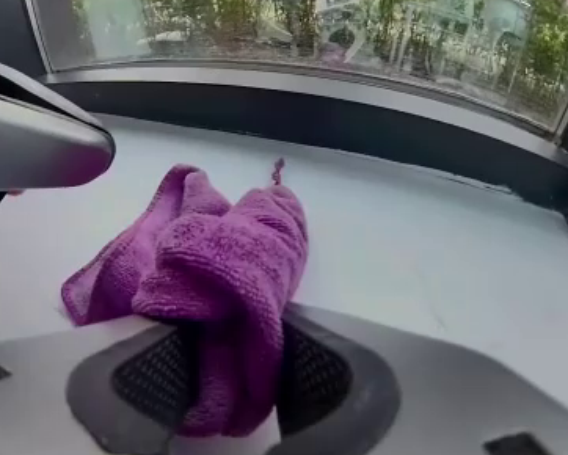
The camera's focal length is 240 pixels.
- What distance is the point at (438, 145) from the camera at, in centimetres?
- 19.0 cm.
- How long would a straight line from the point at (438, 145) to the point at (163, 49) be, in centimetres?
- 36.0 cm.
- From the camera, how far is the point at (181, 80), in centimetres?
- 20.1 cm.
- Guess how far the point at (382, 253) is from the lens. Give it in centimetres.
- 15.7 cm.
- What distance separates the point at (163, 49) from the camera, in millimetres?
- 247 mm.
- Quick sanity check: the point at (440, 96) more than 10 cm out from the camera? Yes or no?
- Yes.
